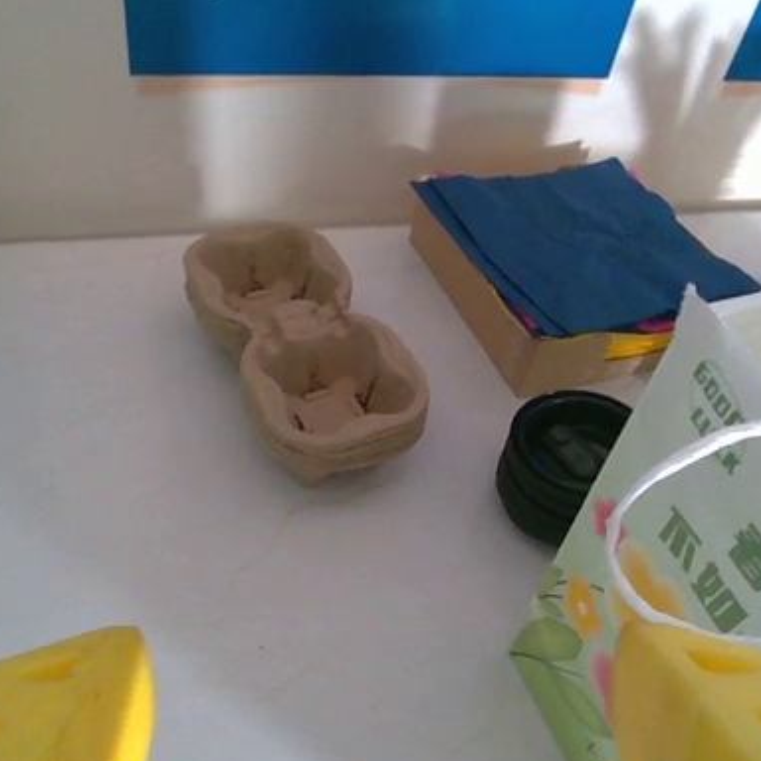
How far does the TCP still need to travel forward to reach the level of the cardboard cup carriers at (310, 347)?

About 15.3 inches

With respect to the gripper, is the cardboard cup carriers at (310, 347) located on the left or on the right?

Left

